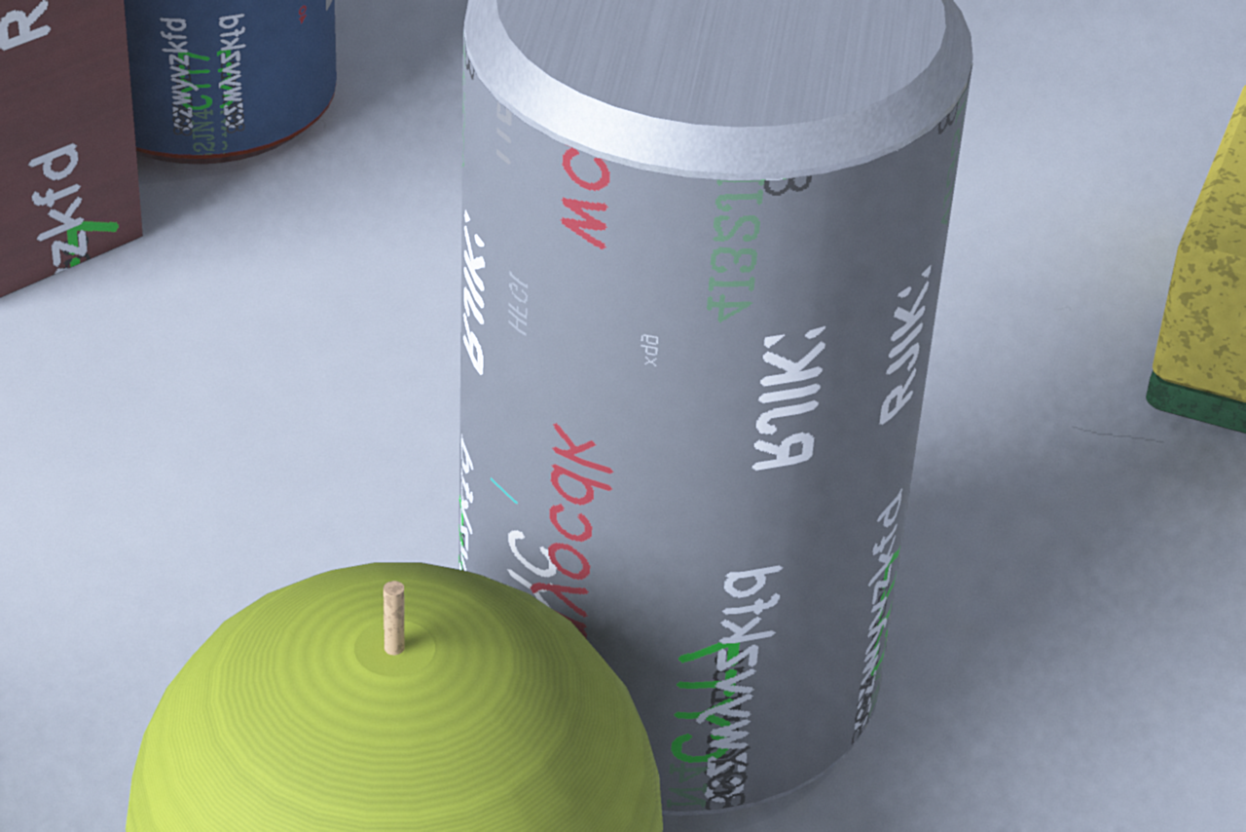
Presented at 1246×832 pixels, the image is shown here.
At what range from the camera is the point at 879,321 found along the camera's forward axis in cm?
35.3

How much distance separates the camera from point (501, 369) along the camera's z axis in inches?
14.36

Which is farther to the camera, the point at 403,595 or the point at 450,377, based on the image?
the point at 450,377

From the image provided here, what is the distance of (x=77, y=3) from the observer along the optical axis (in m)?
0.472

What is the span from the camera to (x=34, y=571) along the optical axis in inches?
17.33

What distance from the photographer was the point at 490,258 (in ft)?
1.170

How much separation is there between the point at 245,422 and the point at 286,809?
0.504ft

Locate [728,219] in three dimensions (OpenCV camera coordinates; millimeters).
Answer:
(13, -24, 332)

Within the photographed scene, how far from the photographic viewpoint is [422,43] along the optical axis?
56.9 cm

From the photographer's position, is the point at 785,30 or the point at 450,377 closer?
the point at 785,30

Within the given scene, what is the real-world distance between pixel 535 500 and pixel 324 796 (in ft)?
0.202

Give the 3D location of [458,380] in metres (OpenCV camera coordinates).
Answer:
(-0.029, -0.006, 0.483)

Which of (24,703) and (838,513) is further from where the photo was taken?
(24,703)

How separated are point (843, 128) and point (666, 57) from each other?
0.082ft

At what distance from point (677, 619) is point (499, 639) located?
0.129 feet

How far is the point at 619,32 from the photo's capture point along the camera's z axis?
1.129 ft

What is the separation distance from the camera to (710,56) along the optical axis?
0.341 m

